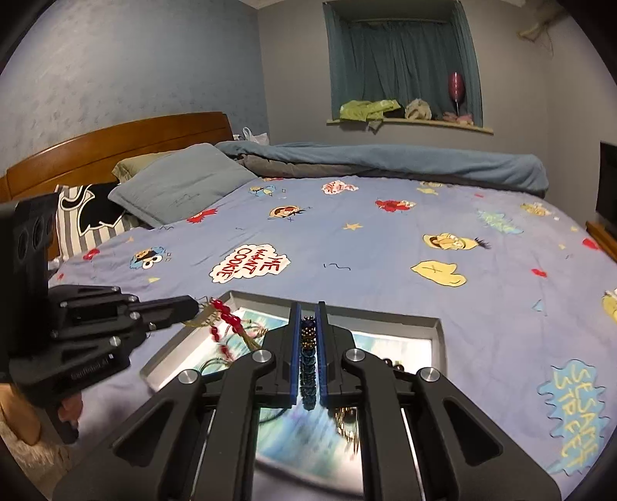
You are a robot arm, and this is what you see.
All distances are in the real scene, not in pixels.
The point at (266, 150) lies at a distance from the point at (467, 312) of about 128.7 cm.
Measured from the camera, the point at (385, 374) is 6.7 cm away.
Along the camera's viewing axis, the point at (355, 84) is 203.4 cm out.
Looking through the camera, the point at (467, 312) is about 26.1 cm away.
